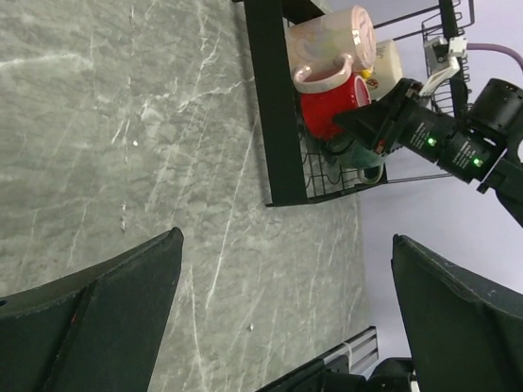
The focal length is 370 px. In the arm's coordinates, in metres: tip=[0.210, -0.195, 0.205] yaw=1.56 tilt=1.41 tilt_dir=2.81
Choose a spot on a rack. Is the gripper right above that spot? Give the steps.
Rack: at (279, 8)
Going straight down, the gripper lands at: (20, 267)
Error right in the image ≈ 0.157 m
Error up in the image ≈ 0.319 m
Image right, in the arm's axes = (cos(yaw), sin(yaw)) = (cos(1.56), sin(1.56)) = (0.011, 1.000)
Image up, in the arm's axes = (-sin(yaw), cos(yaw)) = (-1.000, 0.011)
Move = error right · image right + error up · image up = 0.157 · (0.011, 1.000) + 0.319 · (-1.000, 0.011) = (-0.317, 0.161) m
New position = tip + move = (0.210, -0.195) + (-0.317, 0.161) = (-0.107, -0.034) m
Distance to move = √((-0.317)² + 0.161²) = 0.356 m
Lined up (within 0.02 m)? 0.356 ≥ 0.02, so no
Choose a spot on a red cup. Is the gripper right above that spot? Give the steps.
Red cup: at (351, 95)
Going straight down, the gripper lands at: (20, 267)
Error right in the image ≈ 0.317 m
Error up in the image ≈ 0.287 m
Image right, in the arm's axes = (cos(yaw), sin(yaw)) = (cos(1.56), sin(1.56)) = (0.011, 1.000)
Image up, in the arm's axes = (-sin(yaw), cos(yaw)) = (-1.000, 0.011)
Move = error right · image right + error up · image up = 0.317 · (0.011, 1.000) + 0.287 · (-1.000, 0.011) = (-0.284, 0.320) m
New position = tip + move = (0.210, -0.195) + (-0.284, 0.320) = (-0.074, 0.125) m
Distance to move = √((-0.284)² + 0.320²) = 0.428 m
Lined up (within 0.02 m)? 0.428 ≥ 0.02, so no
